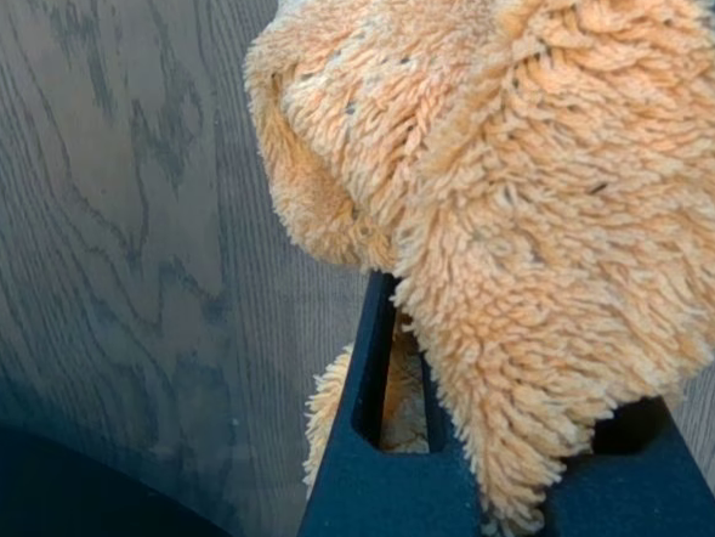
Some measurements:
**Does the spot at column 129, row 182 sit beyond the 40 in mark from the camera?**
nope

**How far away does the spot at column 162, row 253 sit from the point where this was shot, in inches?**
approx. 18.4 in

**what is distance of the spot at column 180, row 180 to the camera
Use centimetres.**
approx. 44.5 cm

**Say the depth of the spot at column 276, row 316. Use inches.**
approx. 19.0 in

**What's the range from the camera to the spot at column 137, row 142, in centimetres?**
approx. 43.6 cm

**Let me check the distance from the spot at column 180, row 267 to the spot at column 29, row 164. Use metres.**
approx. 0.100 m

